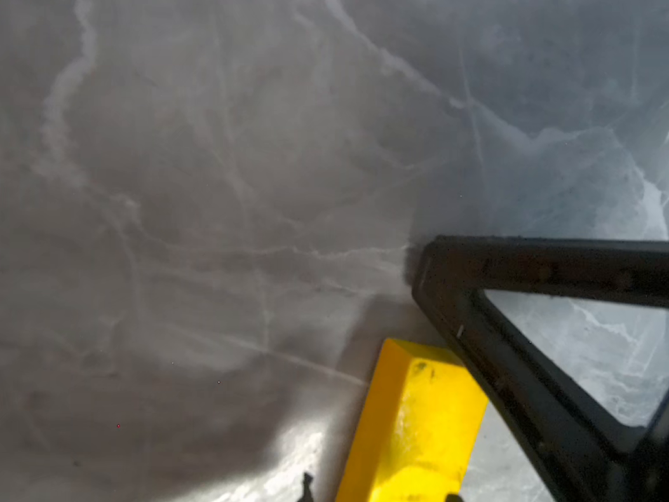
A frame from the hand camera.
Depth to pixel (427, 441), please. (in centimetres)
About 10.4 cm from the camera.
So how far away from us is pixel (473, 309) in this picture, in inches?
It's about 3.9 in away.
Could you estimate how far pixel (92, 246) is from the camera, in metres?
It's about 0.087 m away.
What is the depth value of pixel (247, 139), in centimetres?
Pixel (247, 139) sits about 9.4 cm away.
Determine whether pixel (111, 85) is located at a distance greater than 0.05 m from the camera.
Yes
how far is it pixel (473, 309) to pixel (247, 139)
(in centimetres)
It's about 6.3 cm.
